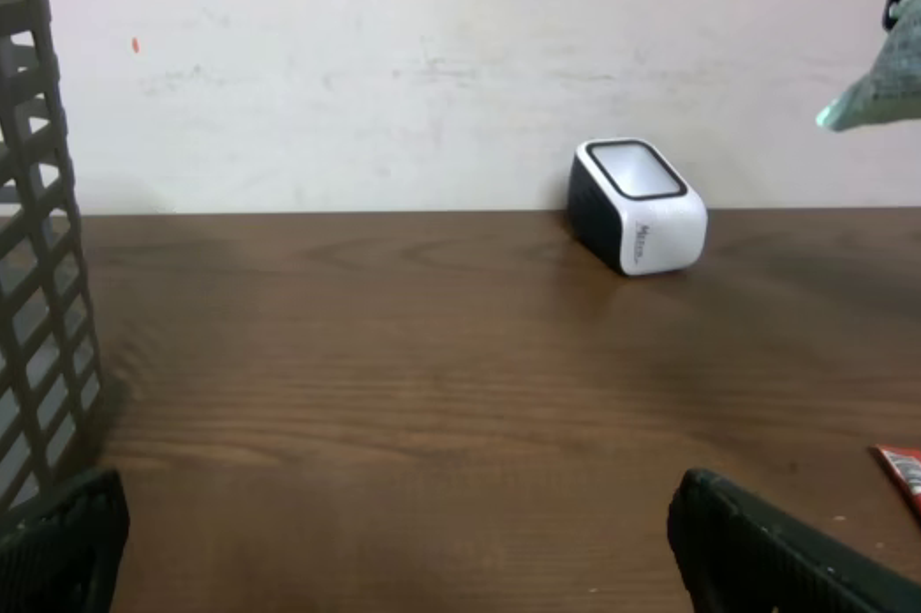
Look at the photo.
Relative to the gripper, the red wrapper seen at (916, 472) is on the right.
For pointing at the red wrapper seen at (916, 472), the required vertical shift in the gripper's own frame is down.
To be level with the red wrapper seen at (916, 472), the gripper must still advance 7 in.
